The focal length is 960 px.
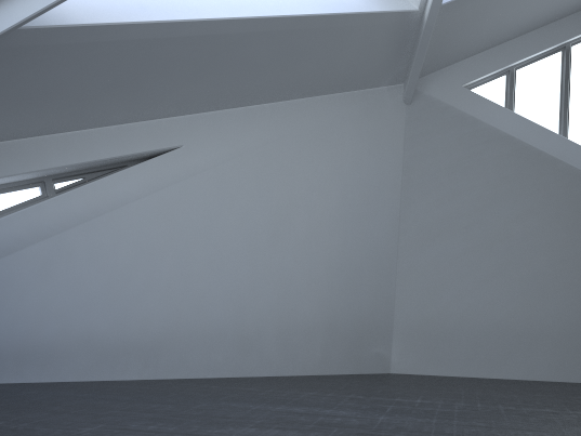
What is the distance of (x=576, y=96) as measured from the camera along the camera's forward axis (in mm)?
21019

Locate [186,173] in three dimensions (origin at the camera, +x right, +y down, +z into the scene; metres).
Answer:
(-1.63, -0.71, 15.42)

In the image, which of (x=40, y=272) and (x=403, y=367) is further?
(x=403, y=367)

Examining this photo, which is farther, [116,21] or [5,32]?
[116,21]

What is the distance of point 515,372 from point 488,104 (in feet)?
18.6

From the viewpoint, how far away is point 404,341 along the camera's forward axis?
19546mm

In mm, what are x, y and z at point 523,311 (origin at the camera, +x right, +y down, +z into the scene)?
(4878, 1957, 19863)

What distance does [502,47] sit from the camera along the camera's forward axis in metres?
20.3

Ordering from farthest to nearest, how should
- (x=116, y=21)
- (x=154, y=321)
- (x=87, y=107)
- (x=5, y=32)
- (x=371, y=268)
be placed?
(x=371, y=268) > (x=154, y=321) > (x=87, y=107) > (x=116, y=21) > (x=5, y=32)

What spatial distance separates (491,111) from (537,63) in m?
1.90

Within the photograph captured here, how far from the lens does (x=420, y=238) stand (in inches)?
778

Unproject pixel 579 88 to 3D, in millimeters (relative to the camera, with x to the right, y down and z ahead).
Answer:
(6493, -2920, 21048)

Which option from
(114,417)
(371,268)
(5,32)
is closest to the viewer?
(114,417)

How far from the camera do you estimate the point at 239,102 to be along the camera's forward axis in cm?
1642

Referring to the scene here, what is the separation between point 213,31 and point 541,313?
31.7ft

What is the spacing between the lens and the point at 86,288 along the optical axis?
14.0 m

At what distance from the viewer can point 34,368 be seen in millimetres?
13365

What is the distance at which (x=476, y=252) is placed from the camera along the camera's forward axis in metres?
19.9

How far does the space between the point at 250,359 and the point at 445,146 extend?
655cm

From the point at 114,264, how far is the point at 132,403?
327 centimetres

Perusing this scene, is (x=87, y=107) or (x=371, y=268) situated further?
(x=371, y=268)

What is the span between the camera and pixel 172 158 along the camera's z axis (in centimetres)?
1531

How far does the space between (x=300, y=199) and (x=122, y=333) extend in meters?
4.46
